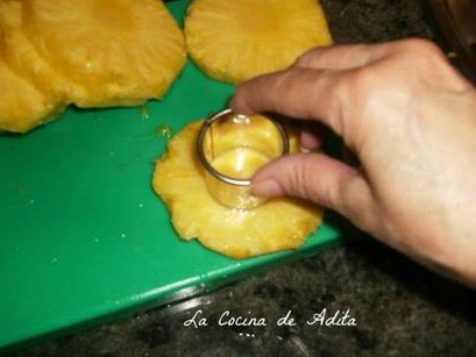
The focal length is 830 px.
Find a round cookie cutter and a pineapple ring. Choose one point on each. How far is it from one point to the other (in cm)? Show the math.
Round cookie cutter: at (224, 180), depth ≈ 41.1 cm
Pineapple ring: at (222, 219), depth ≈ 44.3 cm
Offset across the image ≈ 2.1 cm
Depth offset = 44.3 − 41.1 = 3.2 cm
Distance = √(offset across the image² + depth offset²) = √(2.1² + 3.2²) = 3.8 cm
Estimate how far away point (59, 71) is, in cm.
44.2
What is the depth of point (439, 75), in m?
0.352
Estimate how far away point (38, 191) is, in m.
0.455
